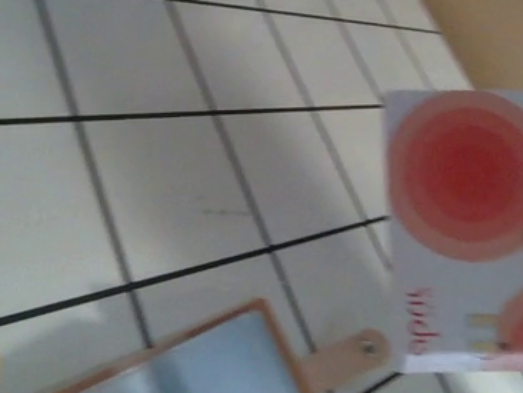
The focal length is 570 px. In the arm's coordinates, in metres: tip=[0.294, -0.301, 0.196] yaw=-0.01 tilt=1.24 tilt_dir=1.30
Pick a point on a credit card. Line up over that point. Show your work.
Credit card: at (470, 223)
Going straight down, the gripper lands: below the image
Error right in the image ≈ 0.082 m
Error up in the image ≈ 0.057 m
Image right, in the arm's axes = (cos(yaw), sin(yaw)) = (cos(-0.01), sin(-0.01)) = (1.000, -0.010)
Image up, in the arm's axes = (-sin(yaw), cos(yaw)) = (0.010, 1.000)
Move = error right × image right + error up × image up = 0.082 × (1.000, -0.010) + 0.057 × (0.010, 1.000) = (0.083, 0.056) m
New position = tip + move = (0.294, -0.301) + (0.083, 0.056) = (0.377, -0.245) m
Length of the move = √(0.083² + 0.056²) = 0.100 m
Lined up to begin with (within 0.02 m)? 0.100 ≥ 0.02, so no
